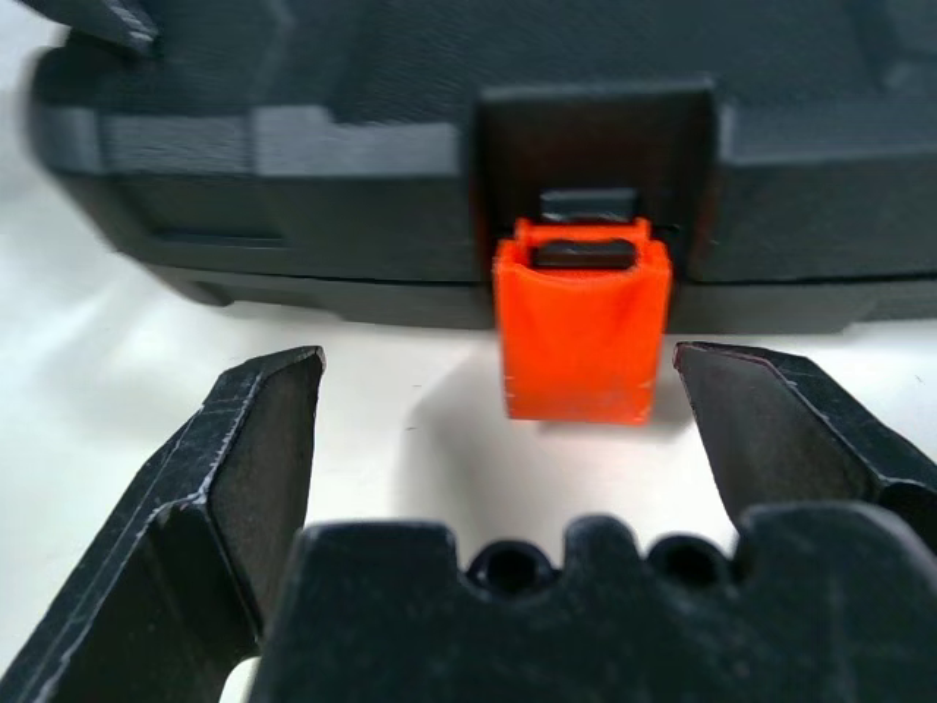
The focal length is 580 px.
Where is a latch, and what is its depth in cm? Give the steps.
Position in the image: (581, 337)
Edges: (495, 320), (666, 320)
Size in pixels = 666 - 495 = 171 px
Actual size ≈ 2.9 cm
Depth = focal length · actual size / size in pixels = 580 · 2.9 / 171 = 9.8 cm
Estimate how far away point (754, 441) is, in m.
0.08
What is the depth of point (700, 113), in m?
0.09
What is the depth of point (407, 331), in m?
0.14
